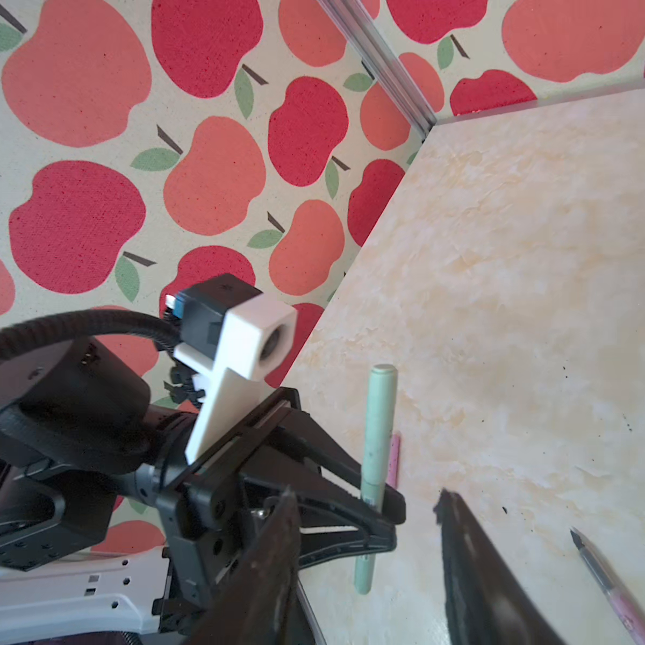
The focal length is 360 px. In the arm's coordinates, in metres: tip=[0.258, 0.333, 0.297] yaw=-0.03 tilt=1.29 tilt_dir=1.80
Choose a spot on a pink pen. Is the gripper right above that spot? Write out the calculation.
Pink pen: pixel (633, 619)
Where the gripper would land: (628, 594)
Offset right in the image ≈ -0.002 m
Offset up in the image ≈ -0.013 m
Image right, in the arm's axes = (cos(yaw), sin(yaw)) = (cos(-0.03), sin(-0.03)) = (1.000, -0.030)
Image up, in the arm's axes = (-sin(yaw), cos(yaw)) = (0.030, 1.000)
Move = offset right × image right + offset up × image up = -0.002 × (1.000, -0.030) + (-0.013) × (0.030, 1.000) = (-0.002, -0.013) m
Target = tip + move = (0.258, 0.333) + (-0.002, -0.013) = (0.256, 0.320) m
Length of the move = √((-0.002)² + (-0.013)²) = 0.013 m
Lined up (within 0.02 m)? 0.013 < 0.02, so yes
